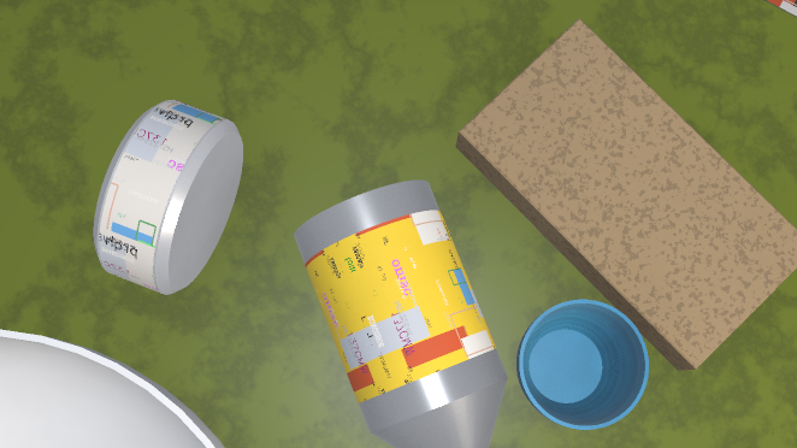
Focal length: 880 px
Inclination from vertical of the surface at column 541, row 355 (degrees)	90
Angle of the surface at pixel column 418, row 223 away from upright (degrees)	53
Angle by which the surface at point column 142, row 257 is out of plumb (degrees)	43
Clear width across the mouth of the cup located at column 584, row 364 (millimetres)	54
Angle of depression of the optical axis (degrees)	80
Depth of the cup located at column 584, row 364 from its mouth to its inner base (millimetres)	45
